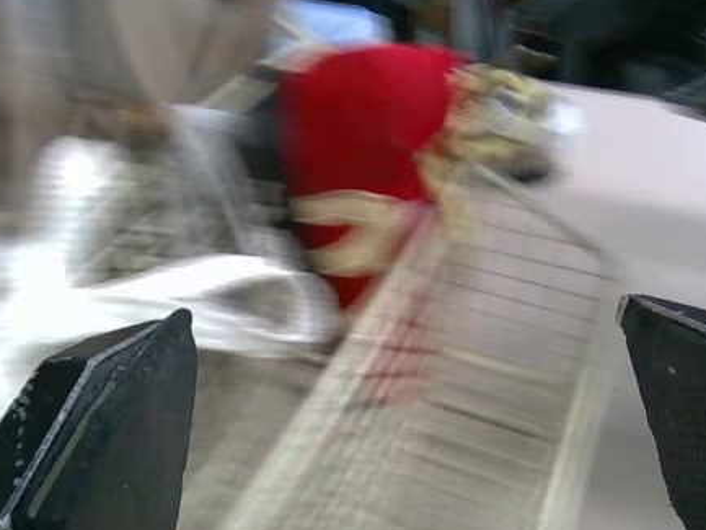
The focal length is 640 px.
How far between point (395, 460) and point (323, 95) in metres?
0.18

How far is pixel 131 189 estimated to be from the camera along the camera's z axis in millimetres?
159

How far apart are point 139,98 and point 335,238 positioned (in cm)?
8.4

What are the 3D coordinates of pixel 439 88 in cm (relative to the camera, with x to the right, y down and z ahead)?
(2.8, -5.7, 20.8)

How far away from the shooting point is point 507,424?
0.32 meters

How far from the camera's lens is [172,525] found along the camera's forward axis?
0.08 metres

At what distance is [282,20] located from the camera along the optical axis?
0.22 m

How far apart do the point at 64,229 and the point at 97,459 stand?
0.09m

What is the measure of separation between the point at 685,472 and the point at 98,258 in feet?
0.41

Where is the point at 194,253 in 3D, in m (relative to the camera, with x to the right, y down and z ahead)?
(-0.044, -0.003, 0.179)

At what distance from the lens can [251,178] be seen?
0.20 meters

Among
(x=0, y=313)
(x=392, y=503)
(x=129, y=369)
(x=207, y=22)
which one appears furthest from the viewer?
(x=392, y=503)

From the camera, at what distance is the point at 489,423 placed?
0.32 m

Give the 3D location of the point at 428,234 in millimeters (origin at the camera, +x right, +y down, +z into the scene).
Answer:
(26, -11, 224)

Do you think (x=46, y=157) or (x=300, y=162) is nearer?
(x=46, y=157)

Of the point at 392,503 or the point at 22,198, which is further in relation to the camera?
the point at 392,503

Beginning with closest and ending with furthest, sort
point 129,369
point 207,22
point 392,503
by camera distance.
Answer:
1. point 129,369
2. point 207,22
3. point 392,503

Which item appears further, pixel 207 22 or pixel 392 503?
pixel 392 503

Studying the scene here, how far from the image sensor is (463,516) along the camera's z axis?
281mm

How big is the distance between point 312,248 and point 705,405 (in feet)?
0.53

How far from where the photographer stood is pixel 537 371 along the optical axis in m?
0.35

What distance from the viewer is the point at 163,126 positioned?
16.8cm

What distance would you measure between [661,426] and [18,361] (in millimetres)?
117
